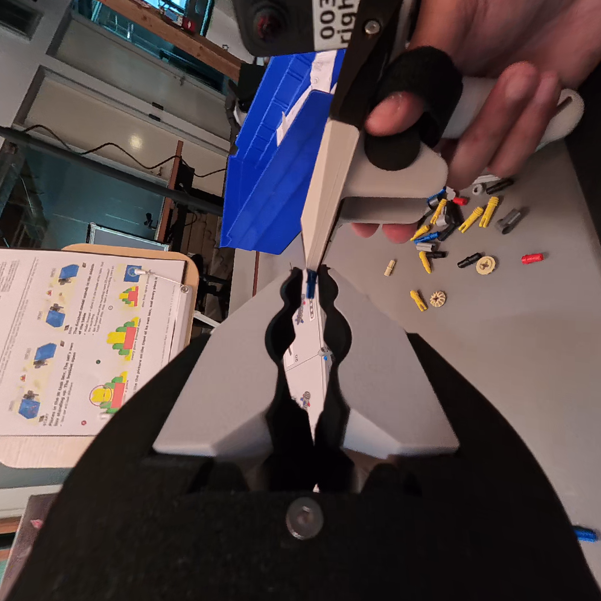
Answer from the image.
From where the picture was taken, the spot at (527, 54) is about 14.8 centimeters away.
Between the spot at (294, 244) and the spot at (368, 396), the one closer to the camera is the spot at (368, 396).
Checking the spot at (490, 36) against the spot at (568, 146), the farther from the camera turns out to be the spot at (568, 146).
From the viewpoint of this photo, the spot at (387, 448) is 6.3 centimeters away.
